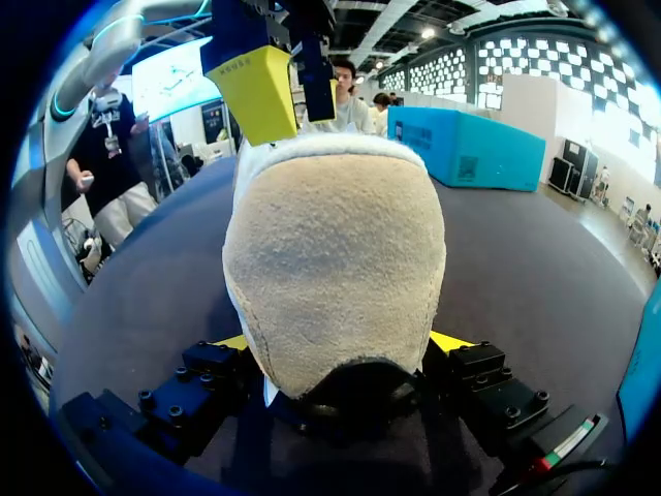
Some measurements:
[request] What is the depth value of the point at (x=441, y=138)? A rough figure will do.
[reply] 33 cm
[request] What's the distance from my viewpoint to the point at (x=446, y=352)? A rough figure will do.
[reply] 8 cm
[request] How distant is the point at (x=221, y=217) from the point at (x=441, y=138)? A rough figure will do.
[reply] 39 cm
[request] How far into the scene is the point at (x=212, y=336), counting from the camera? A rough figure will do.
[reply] 13 cm
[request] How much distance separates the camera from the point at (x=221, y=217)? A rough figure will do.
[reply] 28 cm
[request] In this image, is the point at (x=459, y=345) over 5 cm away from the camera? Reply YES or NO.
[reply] YES
